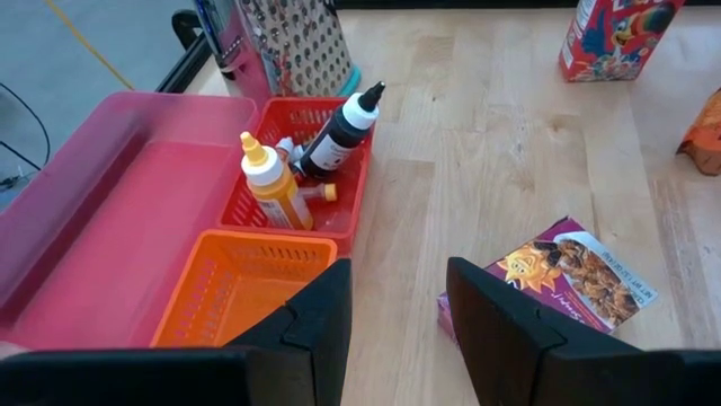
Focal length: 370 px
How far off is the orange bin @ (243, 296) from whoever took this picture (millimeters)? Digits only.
307

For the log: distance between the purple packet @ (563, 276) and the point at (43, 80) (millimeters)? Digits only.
2847

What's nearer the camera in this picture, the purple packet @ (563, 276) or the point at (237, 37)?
purple packet @ (563, 276)

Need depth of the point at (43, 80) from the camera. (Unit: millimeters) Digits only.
2107

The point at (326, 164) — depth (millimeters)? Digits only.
332

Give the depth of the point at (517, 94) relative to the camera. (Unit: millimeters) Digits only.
399

